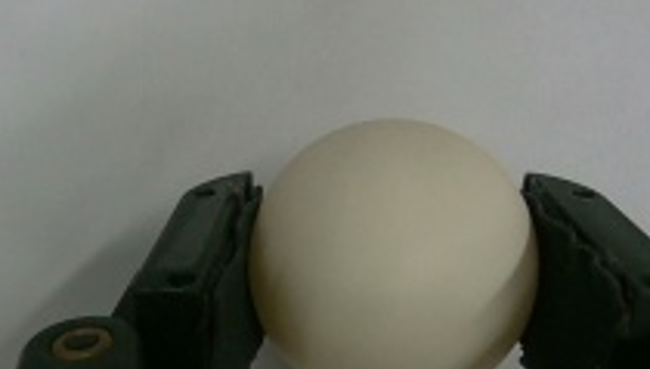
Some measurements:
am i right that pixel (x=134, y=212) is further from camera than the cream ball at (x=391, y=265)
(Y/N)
Y
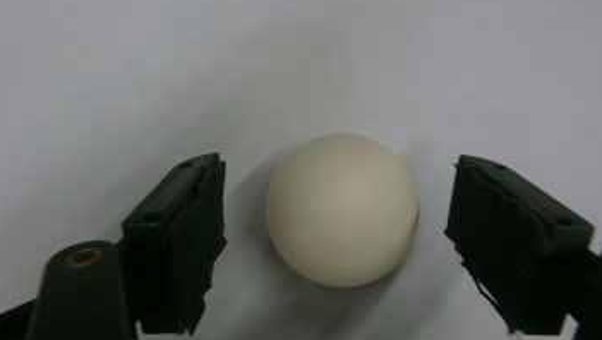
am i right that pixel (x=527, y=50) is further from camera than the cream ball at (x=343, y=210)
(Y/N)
Y
